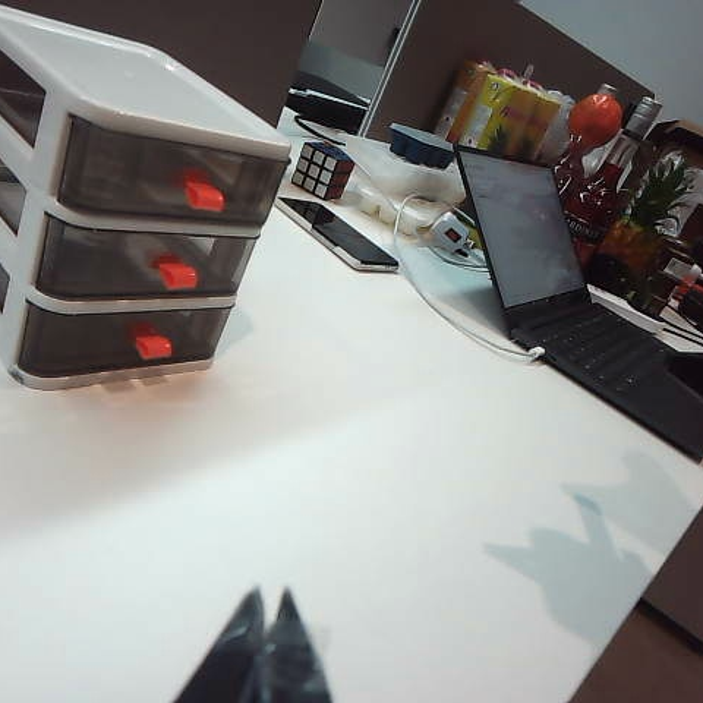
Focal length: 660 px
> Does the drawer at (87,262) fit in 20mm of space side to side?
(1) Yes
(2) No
2
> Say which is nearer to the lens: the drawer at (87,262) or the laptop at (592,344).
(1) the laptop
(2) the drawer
2
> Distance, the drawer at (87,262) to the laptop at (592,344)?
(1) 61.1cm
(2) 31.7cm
1
